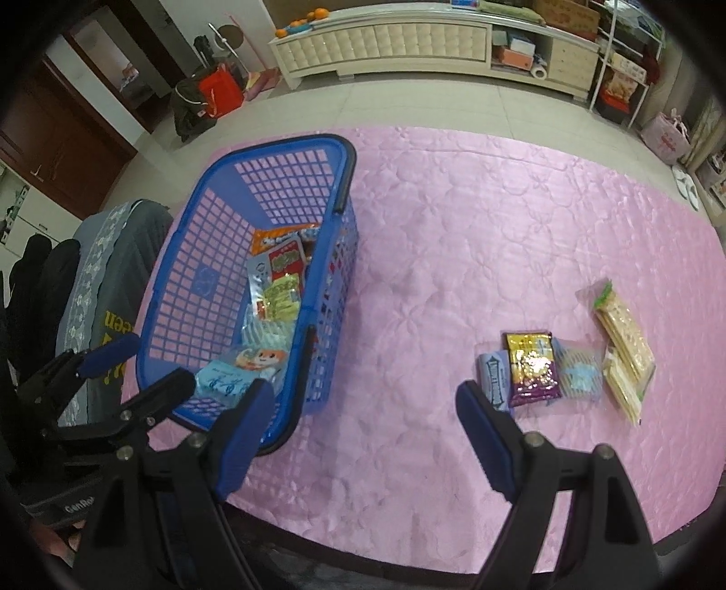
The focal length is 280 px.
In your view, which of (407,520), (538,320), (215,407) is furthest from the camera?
(538,320)

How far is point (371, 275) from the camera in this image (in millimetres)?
277

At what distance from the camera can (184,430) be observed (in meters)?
0.263

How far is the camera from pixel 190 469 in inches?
2.22

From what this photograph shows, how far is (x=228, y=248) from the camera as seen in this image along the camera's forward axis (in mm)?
285

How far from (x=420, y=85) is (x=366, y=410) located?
141.4 cm

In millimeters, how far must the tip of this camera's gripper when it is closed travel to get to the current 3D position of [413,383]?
119

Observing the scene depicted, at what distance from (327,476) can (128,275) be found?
2.155ft

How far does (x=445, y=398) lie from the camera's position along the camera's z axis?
8.94 inches

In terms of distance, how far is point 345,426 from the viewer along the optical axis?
0.769 ft

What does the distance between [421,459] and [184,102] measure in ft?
6.412

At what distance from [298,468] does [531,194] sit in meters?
0.392

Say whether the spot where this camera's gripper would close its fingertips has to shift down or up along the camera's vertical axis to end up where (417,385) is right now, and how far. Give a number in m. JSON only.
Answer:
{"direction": "down", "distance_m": 0.031}

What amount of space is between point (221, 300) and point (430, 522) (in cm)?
31.1

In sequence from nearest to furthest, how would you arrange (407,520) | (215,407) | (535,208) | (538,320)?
(215,407)
(407,520)
(538,320)
(535,208)

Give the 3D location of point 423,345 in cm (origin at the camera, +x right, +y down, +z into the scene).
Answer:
(5.2, 3.4, 24.5)

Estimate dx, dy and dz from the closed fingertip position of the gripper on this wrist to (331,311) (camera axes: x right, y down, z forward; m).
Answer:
(-0.027, -0.034, 0.083)

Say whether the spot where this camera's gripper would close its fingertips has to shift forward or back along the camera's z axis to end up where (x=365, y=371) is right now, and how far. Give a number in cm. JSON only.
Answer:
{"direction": "forward", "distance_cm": 11.9}

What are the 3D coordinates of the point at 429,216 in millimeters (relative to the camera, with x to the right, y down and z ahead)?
(70, -99, 285)

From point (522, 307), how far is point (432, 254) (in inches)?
4.08

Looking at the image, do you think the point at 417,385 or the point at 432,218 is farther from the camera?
the point at 432,218

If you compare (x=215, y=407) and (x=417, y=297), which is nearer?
(x=215, y=407)

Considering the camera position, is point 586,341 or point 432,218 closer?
point 586,341

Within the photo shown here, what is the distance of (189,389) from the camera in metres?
0.107

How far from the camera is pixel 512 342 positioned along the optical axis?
224 mm

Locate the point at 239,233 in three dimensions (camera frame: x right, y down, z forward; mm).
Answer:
(-148, -88, 298)

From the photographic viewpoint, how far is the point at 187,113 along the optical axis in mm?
1126
